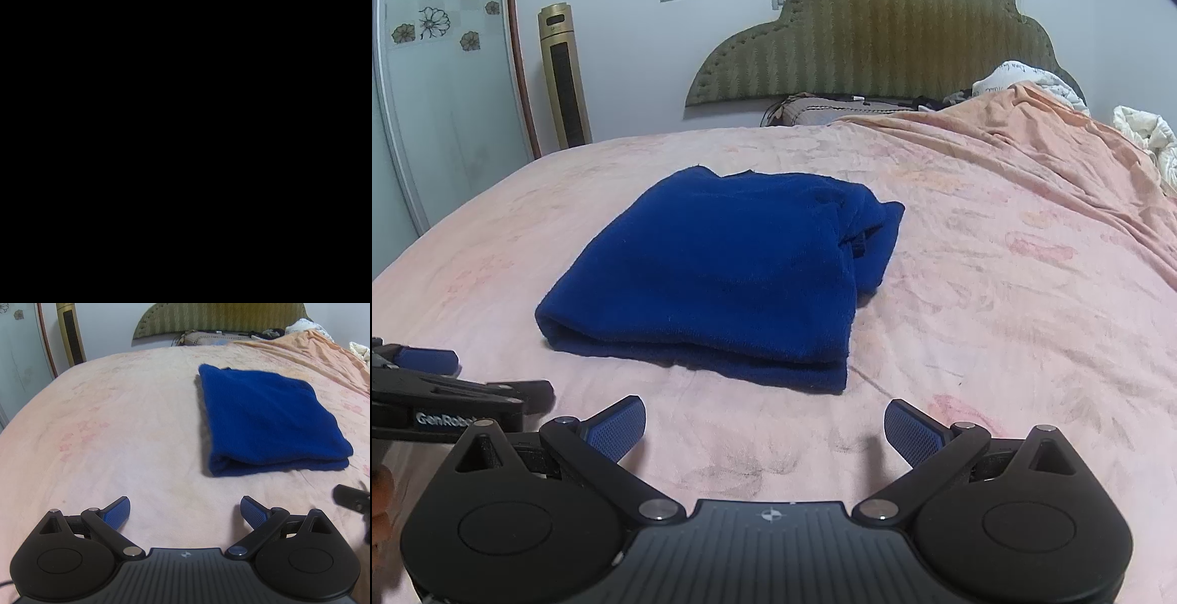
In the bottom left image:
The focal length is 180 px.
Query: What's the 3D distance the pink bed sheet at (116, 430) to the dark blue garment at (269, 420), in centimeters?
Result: About 21.3 centimeters.
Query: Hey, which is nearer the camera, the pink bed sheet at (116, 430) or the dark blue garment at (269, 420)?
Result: Should be the dark blue garment.
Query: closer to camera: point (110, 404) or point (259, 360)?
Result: It looks like point (110, 404) is nearer.
